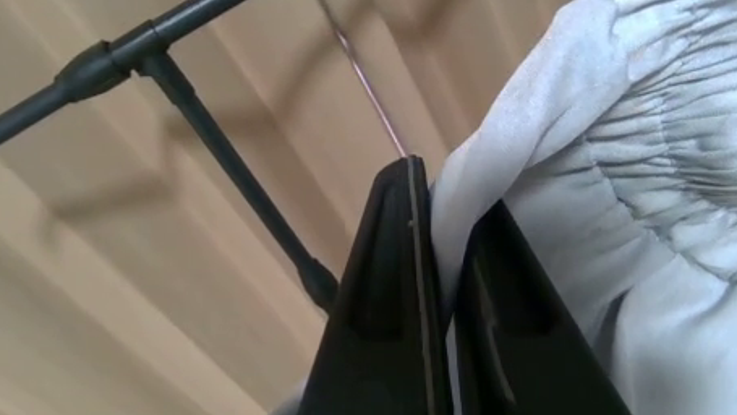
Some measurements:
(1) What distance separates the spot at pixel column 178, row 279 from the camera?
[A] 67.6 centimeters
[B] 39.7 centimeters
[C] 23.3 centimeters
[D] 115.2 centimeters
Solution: A
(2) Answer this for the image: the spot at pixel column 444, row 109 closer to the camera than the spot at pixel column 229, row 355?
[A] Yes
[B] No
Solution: A
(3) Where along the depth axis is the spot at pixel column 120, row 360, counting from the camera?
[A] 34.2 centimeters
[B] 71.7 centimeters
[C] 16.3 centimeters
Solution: B
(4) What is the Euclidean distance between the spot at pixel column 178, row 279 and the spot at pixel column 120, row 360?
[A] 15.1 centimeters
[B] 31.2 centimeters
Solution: A
